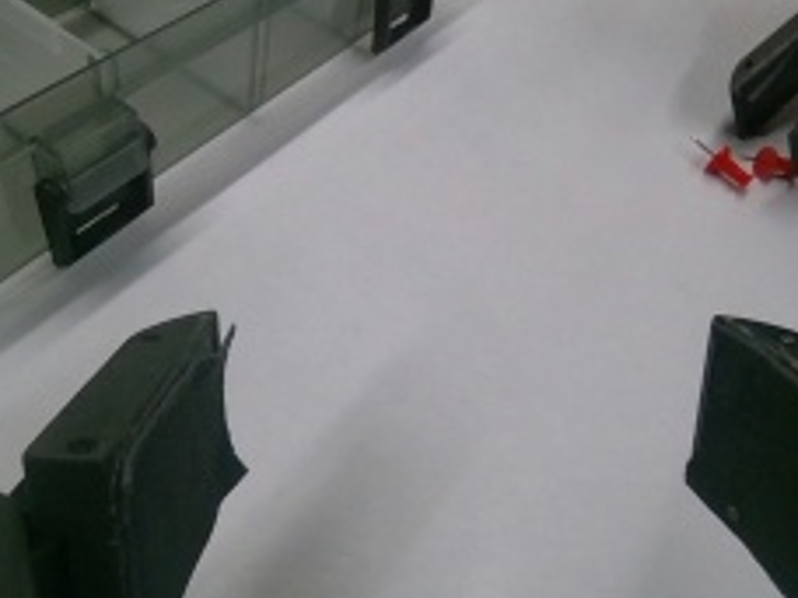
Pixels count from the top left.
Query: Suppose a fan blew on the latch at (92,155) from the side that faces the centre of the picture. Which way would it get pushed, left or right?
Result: left
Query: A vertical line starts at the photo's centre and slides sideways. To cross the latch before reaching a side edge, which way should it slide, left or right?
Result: left
